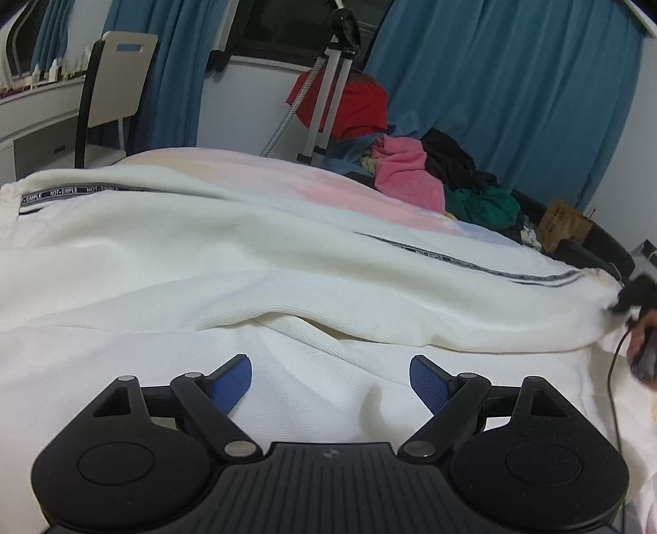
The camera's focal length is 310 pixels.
Depth of the spot at pixel (586, 189) from the viewer? Roughly is fine. Don't use digits.
one hundred thirty-four centimetres

How far away does the spot at pixel (283, 146) sit from the point where this was shot? Roughly is fine. Don't use digits.
one hundred forty-eight centimetres

Find the distance between the spot at pixel (377, 133) and the camera. Roughly is fine. Don't use digits.
one hundred eighteen centimetres

What distance is the spot at pixel (291, 98) from the camera at? Roughly is fine. Don't use digits.
one hundred ten centimetres

Estimate depth: the spot at pixel (205, 42). Roughly is fine. Don't use digits.
one hundred eight centimetres

Along the viewing direction, how far away is the spot at pixel (145, 122)? Roughly is fine. Don't use digits.
one hundred twenty-eight centimetres

i need the depth for the spot at pixel (394, 113)
Roughly is fine. Don't use digits.
one hundred twenty-five centimetres

